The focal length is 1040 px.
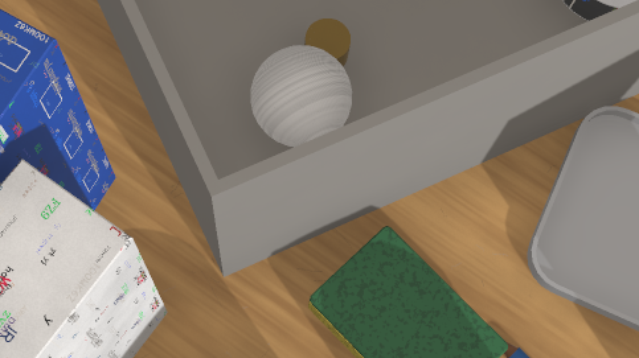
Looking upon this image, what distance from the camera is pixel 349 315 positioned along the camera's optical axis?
59.7 cm

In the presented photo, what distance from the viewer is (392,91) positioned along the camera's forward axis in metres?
0.667

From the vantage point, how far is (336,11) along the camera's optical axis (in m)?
0.682

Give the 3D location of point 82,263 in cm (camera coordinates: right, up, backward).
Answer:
(-10.2, -3.6, -44.2)

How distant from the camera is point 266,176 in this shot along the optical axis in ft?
1.558

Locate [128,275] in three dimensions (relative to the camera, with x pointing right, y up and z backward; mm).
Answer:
(-89, -45, -481)

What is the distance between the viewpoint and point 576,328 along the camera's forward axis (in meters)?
0.630

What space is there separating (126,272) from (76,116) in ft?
0.316

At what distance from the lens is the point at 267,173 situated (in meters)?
0.472

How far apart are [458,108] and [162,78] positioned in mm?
147

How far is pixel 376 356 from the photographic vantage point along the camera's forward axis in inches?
23.26

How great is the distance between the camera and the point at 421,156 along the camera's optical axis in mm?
572

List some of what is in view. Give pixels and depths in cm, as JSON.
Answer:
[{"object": "ball", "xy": [300, 94], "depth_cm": 59.9}]
